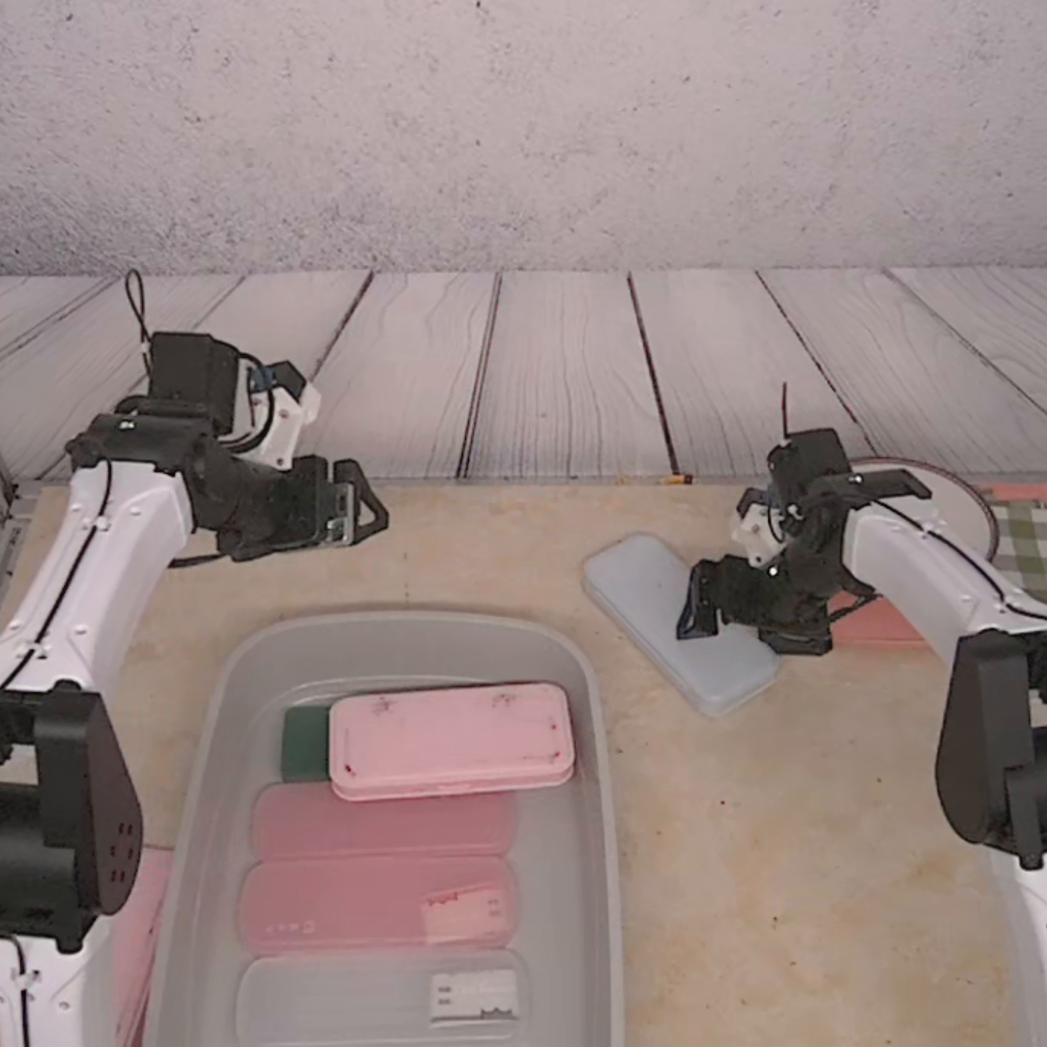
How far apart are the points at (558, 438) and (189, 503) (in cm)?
60.2
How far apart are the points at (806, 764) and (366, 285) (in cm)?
59.8
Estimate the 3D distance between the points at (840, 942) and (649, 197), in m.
0.651
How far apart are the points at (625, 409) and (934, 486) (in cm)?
33.5
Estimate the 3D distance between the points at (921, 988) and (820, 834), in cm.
13.8
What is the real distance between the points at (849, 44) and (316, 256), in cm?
48.9
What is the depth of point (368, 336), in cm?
113.3
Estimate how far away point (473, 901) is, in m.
0.913
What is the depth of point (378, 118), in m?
0.969
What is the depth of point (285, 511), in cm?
84.6
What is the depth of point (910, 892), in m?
0.940
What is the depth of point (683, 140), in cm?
98.2
